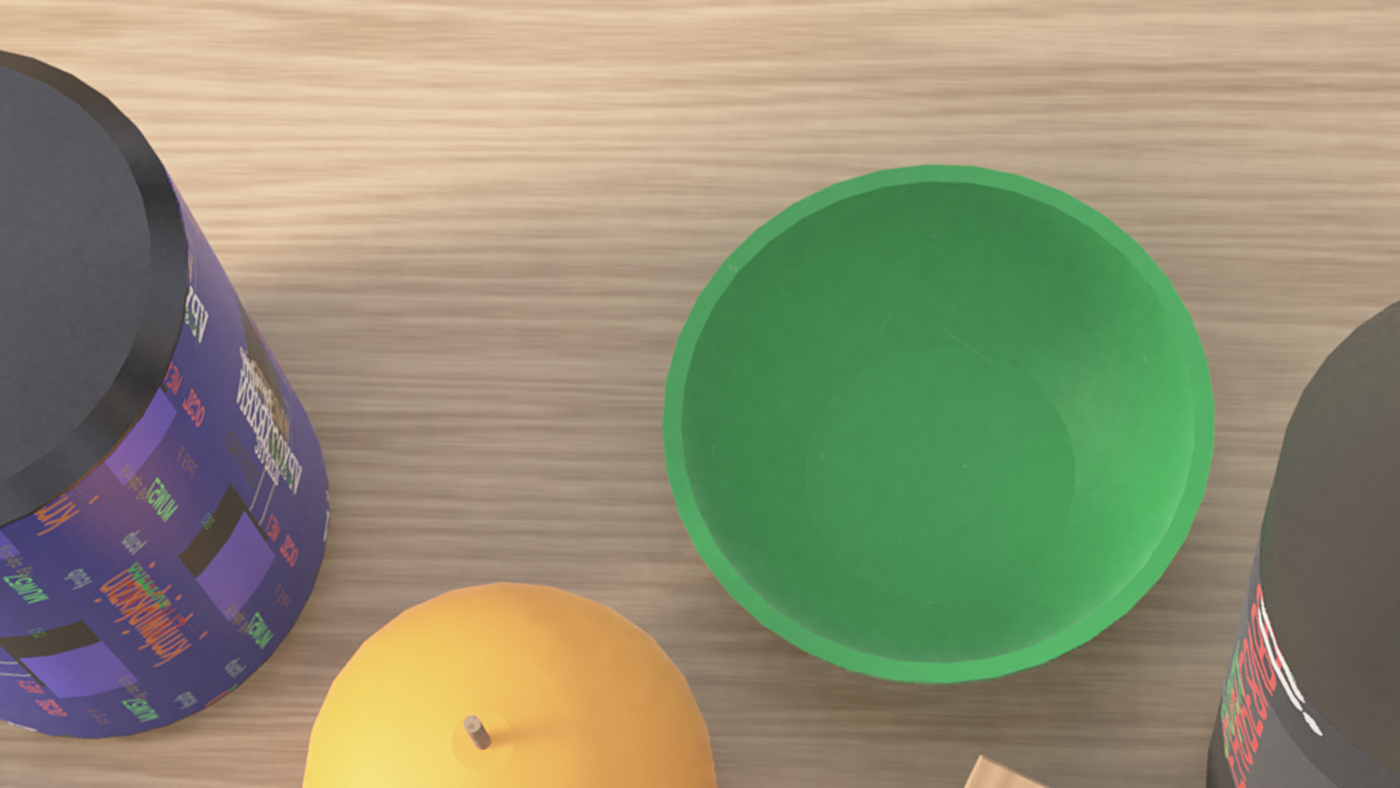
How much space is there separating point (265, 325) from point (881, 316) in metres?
0.10

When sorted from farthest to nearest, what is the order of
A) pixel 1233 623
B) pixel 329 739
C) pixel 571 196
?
pixel 571 196
pixel 1233 623
pixel 329 739

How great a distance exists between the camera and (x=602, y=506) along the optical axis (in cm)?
54.2

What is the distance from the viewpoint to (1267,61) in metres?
0.56

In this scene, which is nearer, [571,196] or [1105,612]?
[1105,612]

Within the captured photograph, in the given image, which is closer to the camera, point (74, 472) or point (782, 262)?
point (74, 472)

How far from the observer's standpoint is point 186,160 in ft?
1.87

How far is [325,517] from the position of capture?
0.54 m

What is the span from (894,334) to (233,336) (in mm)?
120

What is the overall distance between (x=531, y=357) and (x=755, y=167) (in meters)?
0.05

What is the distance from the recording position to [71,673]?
0.50m

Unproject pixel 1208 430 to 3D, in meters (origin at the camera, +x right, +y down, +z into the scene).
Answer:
(0.078, 0.006, 0.505)

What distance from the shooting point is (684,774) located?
0.48m

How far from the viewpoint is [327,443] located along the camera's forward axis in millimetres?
550

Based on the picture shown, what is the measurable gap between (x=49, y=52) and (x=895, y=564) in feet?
0.58

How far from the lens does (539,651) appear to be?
0.48 metres

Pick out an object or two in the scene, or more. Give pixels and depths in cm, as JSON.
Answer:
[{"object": "bowl", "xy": [938, 424], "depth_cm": 53.8}]

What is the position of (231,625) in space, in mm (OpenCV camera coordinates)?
(-73, 36, 512)
